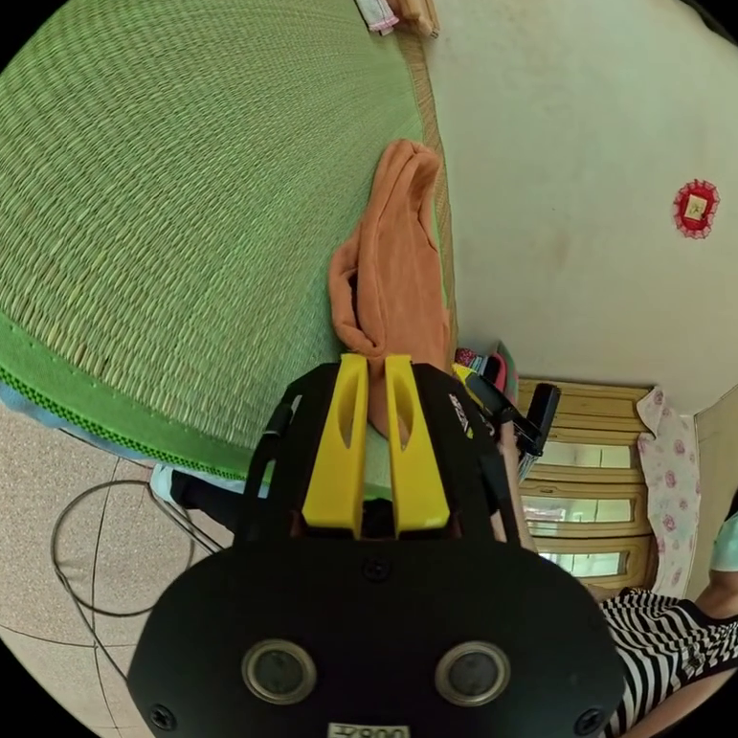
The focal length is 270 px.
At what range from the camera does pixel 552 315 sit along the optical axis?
1427 millimetres

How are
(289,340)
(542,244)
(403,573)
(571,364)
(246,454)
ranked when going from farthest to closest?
(571,364) > (542,244) > (289,340) > (246,454) > (403,573)

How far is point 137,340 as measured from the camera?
9.2cm

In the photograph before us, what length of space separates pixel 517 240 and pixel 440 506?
56.36 inches

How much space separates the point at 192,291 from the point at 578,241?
1514 mm

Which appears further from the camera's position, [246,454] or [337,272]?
[337,272]

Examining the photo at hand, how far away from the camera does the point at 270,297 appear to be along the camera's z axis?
17.8 centimetres

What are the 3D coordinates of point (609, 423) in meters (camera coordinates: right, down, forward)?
(1.899, 0.442, 1.588)

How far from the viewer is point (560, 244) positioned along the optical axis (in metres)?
1.034

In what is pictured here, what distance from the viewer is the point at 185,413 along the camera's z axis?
0.117 metres

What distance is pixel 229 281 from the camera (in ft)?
0.463

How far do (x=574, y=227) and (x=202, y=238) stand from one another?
1.449 meters

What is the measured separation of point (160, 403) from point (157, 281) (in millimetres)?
57

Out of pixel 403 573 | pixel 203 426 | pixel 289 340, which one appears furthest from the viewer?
pixel 289 340

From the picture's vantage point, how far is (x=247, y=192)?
0.141 meters

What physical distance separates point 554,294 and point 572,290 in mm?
112

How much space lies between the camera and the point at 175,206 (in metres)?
0.099

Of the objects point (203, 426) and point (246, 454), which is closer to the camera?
point (203, 426)

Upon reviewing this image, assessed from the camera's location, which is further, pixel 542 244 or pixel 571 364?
pixel 571 364

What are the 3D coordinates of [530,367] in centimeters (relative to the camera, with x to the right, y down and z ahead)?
(129.4, -1.3, 192.2)

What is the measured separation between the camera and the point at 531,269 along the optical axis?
1.222 m

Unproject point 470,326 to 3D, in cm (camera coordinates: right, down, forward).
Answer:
(70.2, -29.1, 176.8)

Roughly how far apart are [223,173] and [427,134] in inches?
33.37
